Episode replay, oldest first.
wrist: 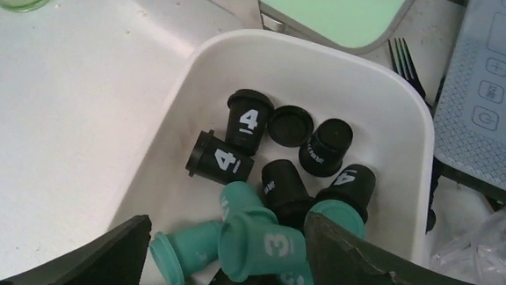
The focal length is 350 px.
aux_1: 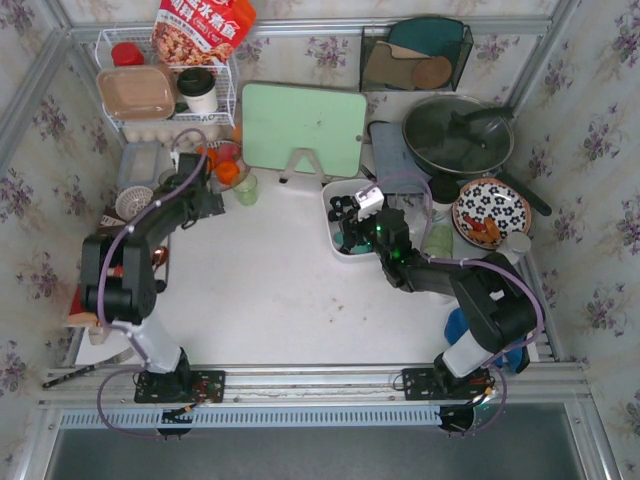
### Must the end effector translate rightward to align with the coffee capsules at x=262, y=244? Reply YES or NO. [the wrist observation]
YES.

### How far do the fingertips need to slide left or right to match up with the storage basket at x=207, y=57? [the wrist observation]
8 mm to the left.

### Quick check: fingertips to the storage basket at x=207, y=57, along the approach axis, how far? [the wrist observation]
130 mm.

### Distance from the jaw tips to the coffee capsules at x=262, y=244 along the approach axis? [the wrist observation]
8 mm.

